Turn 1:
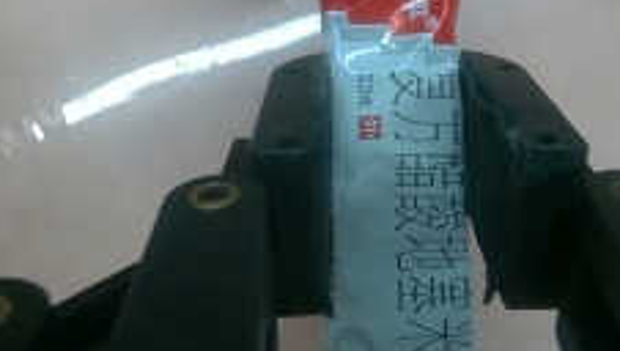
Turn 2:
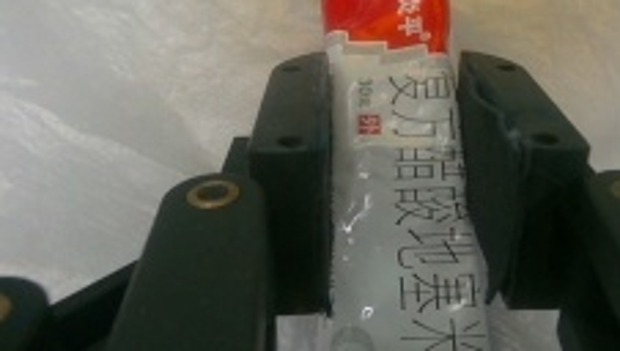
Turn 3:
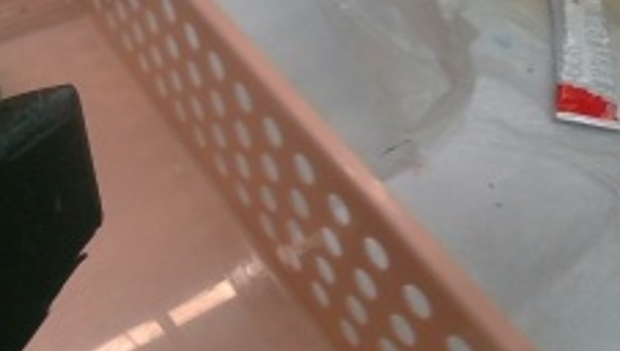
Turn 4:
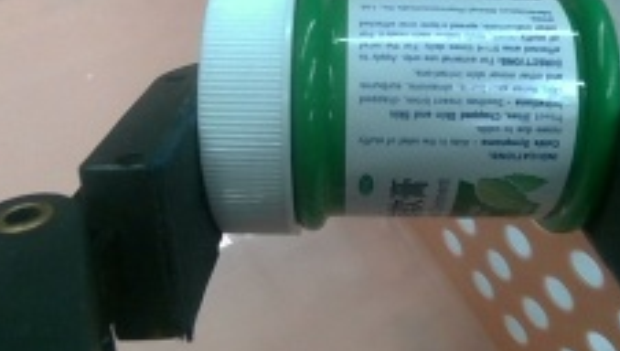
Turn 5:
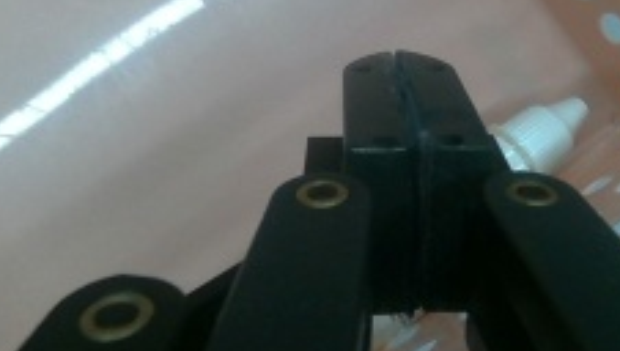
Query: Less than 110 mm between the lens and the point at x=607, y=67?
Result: Nope
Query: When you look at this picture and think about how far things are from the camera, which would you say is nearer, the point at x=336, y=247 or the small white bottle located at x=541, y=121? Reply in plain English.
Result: Should be the point at x=336, y=247.
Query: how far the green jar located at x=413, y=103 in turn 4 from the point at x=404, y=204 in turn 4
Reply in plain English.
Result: Just about 14 mm.
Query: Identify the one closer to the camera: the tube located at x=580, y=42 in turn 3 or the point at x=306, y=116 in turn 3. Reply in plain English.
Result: It looks like the point at x=306, y=116 in turn 3 is nearer.
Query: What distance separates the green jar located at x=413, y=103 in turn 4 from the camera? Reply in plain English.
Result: Roughly 70 mm.
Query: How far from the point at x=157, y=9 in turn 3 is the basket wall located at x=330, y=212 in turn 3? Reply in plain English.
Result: It comes to 96 mm.
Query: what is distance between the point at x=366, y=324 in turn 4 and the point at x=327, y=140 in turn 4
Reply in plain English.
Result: Straight line: 124 mm.
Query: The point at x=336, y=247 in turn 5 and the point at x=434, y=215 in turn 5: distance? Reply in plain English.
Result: They're about 23 mm apart.
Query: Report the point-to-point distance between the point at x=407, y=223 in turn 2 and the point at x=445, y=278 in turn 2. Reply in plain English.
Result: Roughly 9 mm in a straight line.
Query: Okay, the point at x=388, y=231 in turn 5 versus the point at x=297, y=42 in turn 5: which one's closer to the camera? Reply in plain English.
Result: The point at x=388, y=231 in turn 5 is closest.
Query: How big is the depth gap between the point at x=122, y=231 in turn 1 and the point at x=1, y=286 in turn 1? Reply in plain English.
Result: My estimate is 73 mm.
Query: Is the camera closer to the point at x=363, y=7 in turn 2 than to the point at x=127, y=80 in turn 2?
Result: Yep
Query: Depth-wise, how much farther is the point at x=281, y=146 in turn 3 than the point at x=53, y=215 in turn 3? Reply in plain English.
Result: Depth difference is 87 mm.
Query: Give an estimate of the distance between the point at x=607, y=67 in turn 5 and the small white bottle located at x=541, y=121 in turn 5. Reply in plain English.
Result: Straight line: 33 mm.
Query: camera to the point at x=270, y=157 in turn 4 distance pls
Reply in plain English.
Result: I'd say 73 mm.
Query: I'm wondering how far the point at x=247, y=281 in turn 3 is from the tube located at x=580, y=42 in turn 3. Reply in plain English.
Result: Best guess: 195 mm.
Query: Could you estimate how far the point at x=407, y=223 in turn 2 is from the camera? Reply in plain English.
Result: I'd estimate 84 mm.
